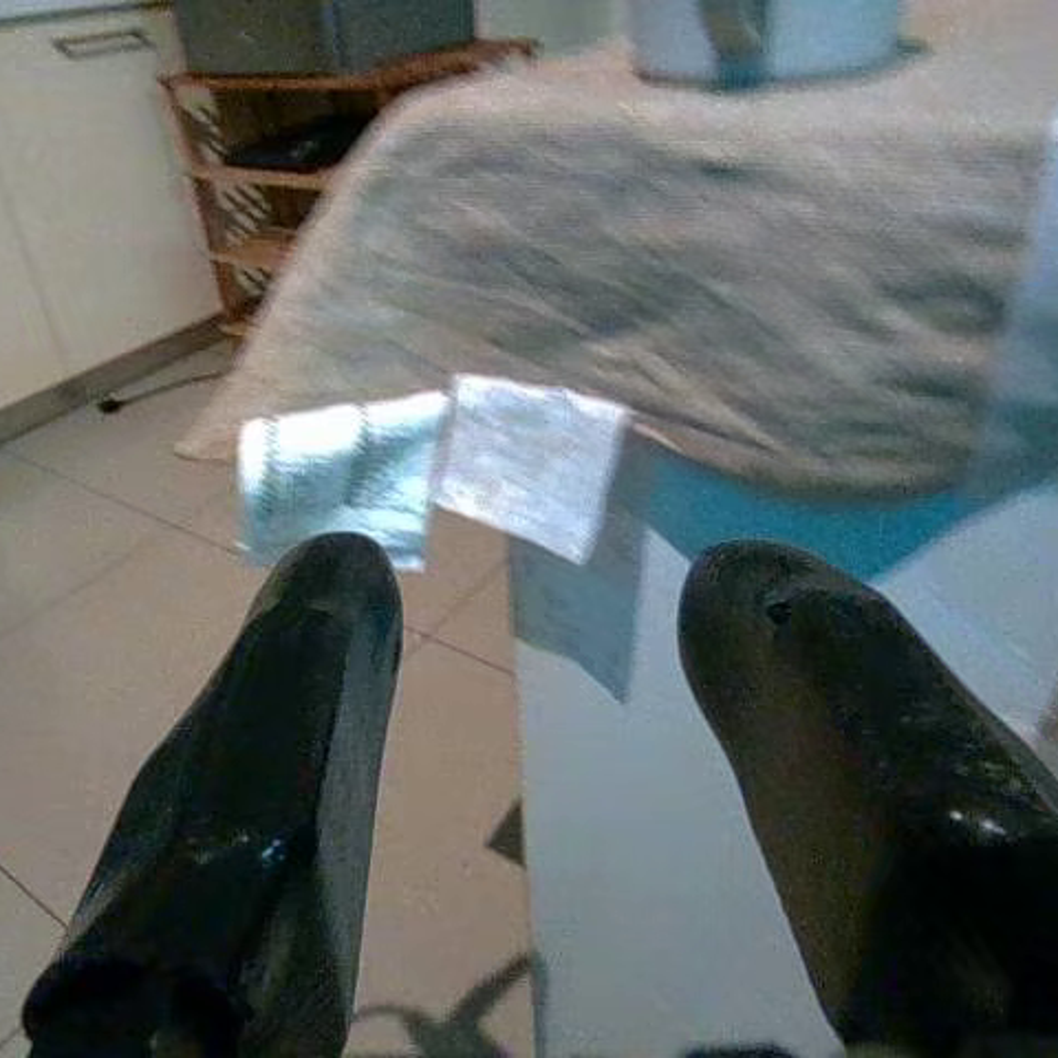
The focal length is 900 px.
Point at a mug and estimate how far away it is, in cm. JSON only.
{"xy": [710, 42], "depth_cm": 24.3}
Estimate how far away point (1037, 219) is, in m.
0.188
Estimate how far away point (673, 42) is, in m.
0.252
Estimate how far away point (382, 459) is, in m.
0.321
